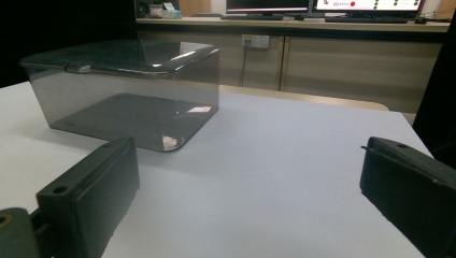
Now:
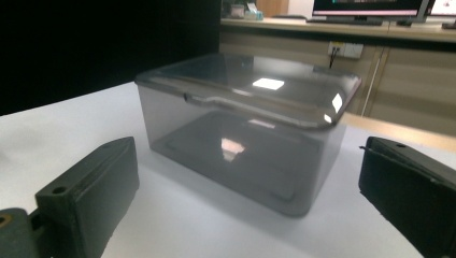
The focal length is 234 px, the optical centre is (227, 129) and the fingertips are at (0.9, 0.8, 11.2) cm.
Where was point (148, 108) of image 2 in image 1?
[39, 89]
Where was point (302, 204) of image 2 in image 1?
[174, 143]
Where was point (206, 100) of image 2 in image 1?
[83, 70]
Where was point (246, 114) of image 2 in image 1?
[115, 76]
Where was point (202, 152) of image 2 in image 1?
[96, 122]
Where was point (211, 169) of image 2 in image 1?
[104, 133]
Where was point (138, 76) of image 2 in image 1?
[22, 58]
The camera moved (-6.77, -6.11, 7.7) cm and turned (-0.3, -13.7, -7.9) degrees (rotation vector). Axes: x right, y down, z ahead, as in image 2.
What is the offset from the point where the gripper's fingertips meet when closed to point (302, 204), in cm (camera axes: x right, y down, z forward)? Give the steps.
Same point in image 1: (174, 143)
Lens distortion: small
Without the rotation = (174, 143) rotated by (0.3, 13.7, 7.9) degrees = (229, 138)
Shift in x = 229 − 302 = -73 px
Pixels from centre = 229 − 227 = 2 px
Depth = (focal length × move right − pixels from centre × move ahead) ÷ shift = (234 × (-6.77) − 2 × 7.7) ÷ (-73) = (-1584.18 − 15.4) ÷ (-73) = -1599.58 ÷ (-73) = 21.9 cm
Right of the camera = (x − centre x) × depth ÷ focal length = (302 − 227) × 21.9 ÷ 234 = 7.0 cm
Down from the camera = (y − centre y) × depth ÷ focal length = (204 − 129) × 21.9 ÷ 234 = 7.0 cm
Offset = (right, down, depth) − fingertips = (7.0, 7.0, 21.9) − (0.9, 0.8, 11.2) = (6.1, 6.2, 10.7) cm
Between the fingers? no
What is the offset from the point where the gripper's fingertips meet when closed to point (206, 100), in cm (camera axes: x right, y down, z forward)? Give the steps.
Same point in image 1: (83, 70)
Lens distortion: small
Without the rotation = (83, 70) rotated by (0.3, 13.7, 7.9) degrees = (159, 61)
Shift in x = 159 − 206 = -47 px
Pixels from centre = 159 − 227 = -68 px
Depth = (focal length × move right − pixels from centre × move ahead) ÷ shift = (234 × (-6.77) − (-68) × 7.7) ÷ (-47) = (-1584.18 − (-523.6)) ÷ (-47) = -1060.58 ÷ (-47) = 22.6 cm
Right of the camera = (x − centre x) × depth ÷ focal length = (206 − 227) × 22.6 ÷ 234 = -2.0 cm
Down from the camera = (y − centre y) × depth ÷ focal length = (100 − 129) × 22.6 ÷ 234 = -2.8 cm
Offset = (right, down, depth) − fingertips = (-2.0, -2.8, 22.6) − (0.9, 0.8, 11.2) = (-2.9, -3.6, 11.4) cm
Between the fingers? no
